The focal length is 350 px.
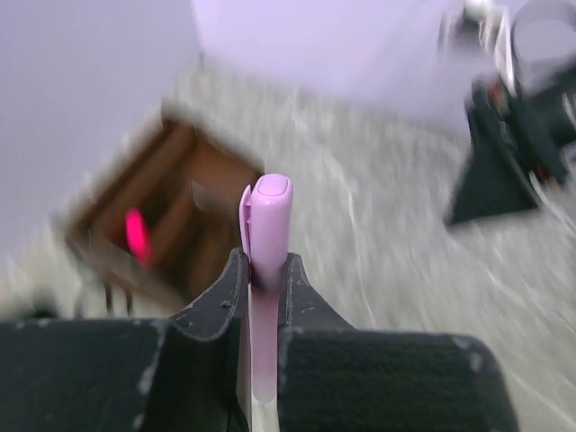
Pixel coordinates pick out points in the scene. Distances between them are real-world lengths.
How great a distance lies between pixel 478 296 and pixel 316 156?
0.30 metres

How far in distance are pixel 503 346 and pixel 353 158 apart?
325 millimetres

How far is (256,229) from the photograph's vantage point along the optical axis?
0.408 ft

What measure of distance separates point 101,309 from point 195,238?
0.476ft

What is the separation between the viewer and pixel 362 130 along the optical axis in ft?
1.97

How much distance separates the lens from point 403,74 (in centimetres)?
58.2

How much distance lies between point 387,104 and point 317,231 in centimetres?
30.2

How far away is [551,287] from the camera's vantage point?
445 millimetres

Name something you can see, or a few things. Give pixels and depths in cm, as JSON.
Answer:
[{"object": "organiser", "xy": [170, 220], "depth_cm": 37.6}, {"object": "pastel pink highlighter", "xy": [268, 236], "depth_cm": 12.5}]

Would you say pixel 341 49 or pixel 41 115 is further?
pixel 341 49

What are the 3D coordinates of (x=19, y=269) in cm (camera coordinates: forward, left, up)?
(44.8, 34.4, -6.6)

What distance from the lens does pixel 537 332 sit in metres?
0.41

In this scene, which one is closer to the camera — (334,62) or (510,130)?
(510,130)

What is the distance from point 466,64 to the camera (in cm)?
53.2

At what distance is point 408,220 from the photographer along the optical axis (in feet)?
1.64

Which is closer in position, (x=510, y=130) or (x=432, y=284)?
(x=510, y=130)

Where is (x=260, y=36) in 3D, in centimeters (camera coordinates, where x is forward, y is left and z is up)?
(63.0, 4.7, 32.7)

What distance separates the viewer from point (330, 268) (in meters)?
0.46
